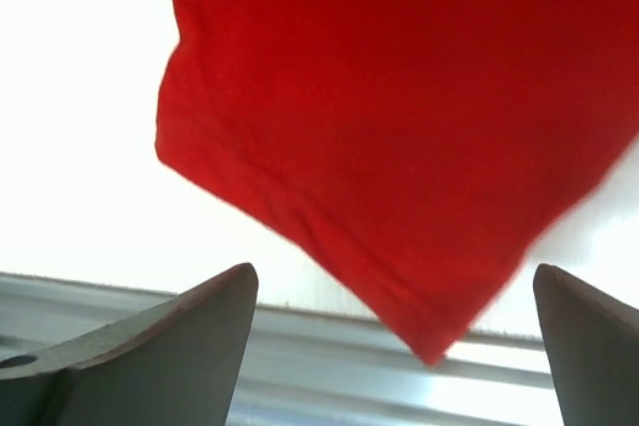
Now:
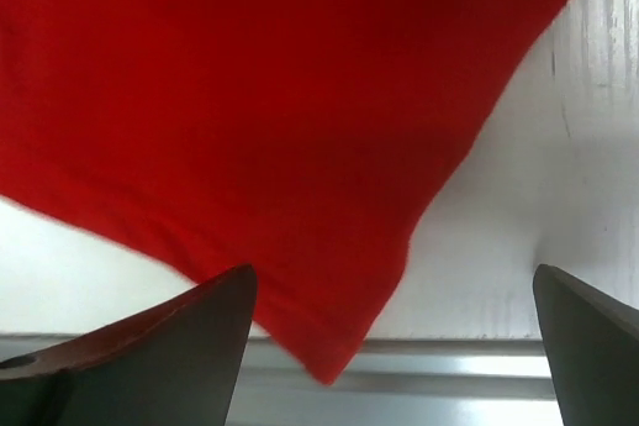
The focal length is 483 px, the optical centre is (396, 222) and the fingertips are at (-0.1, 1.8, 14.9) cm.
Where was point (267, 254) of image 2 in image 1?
[391, 248]
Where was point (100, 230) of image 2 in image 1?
[250, 209]
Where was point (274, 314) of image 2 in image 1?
[390, 301]
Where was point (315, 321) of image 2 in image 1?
[426, 311]
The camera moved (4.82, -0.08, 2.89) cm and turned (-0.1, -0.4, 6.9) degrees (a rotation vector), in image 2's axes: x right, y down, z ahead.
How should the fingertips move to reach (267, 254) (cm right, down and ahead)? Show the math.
In image 1: (391, 248)
Lens distortion: small
With the camera's turn undone = (391, 248) rotated by (0.1, 0.4, -6.9) degrees = (397, 247)
Shift in x = 397 - 267 = 130 px
Pixels from centre = 397 - 396 = 1 px
Depth = (focal length · move right - pixels from centre · move ahead) / shift = (483 · 4.82 - 1 · 2.89) / 130 = (2328.06 - 2.89) / 130 = 2325.17 / 130 = 17.9 cm
Right of the camera = (x - centre x) · depth / focal length = (267 - 396) · 17.9 / 483 = -4.8 cm
Down from the camera = (y - centre y) · depth / focal length = (254 - 222) · 17.9 / 483 = 1.2 cm
From the fingertips = (right, down, depth) - fingertips = (-4.8, 1.2, 17.9) - (-0.1, 1.8, 14.9) = (-4.7, -0.6, 3.0) cm
Between the fingers? no
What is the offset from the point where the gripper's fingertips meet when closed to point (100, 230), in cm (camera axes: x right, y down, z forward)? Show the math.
In image 1: (250, 209)
Lens distortion: small
With the camera's turn undone = (250, 209) rotated by (0.1, 0.4, -6.9) degrees = (253, 226)
Shift in x = 253 - 100 = 153 px
Pixels from centre = 253 - 396 = -143 px
Depth = (focal length · move right - pixels from centre · move ahead) / shift = (483 · 4.82 - (-143) · 2.89) / 153 = (2328.06 - (-413.27)) / 153 = 2741.33 / 153 = 17.9 cm
Right of the camera = (x - centre x) · depth / focal length = (100 - 396) · 17.9 / 483 = -11.0 cm
Down from the camera = (y - centre y) · depth / focal length = (230 - 222) · 17.9 / 483 = 0.3 cm
From the fingertips = (right, down, depth) - fingertips = (-11.0, 0.3, 17.9) - (-0.1, 1.8, 14.9) = (-10.9, -1.5, 3.0) cm
Between the fingers? no
